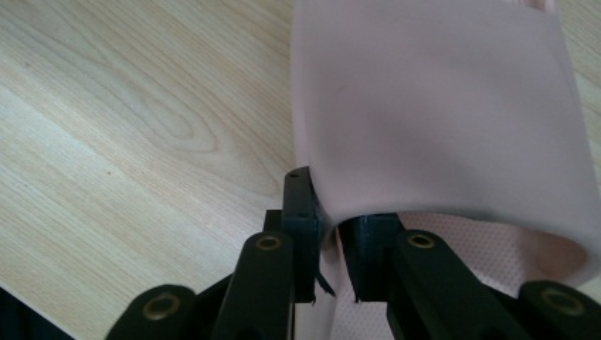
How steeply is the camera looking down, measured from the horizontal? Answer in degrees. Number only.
89
